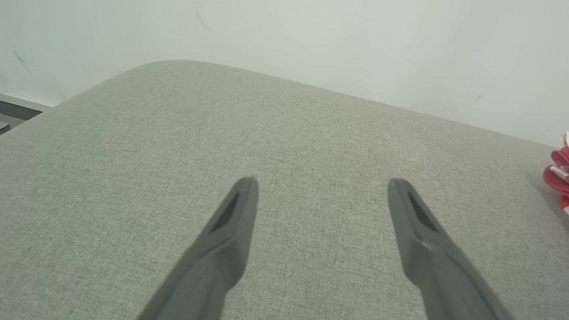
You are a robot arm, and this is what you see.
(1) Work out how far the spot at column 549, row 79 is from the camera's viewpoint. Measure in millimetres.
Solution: 575 mm.
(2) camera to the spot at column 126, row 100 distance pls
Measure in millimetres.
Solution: 385 mm.
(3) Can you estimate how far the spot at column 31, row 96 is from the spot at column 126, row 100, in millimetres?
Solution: 676 mm.
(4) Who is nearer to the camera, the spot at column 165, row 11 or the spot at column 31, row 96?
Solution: The spot at column 165, row 11.
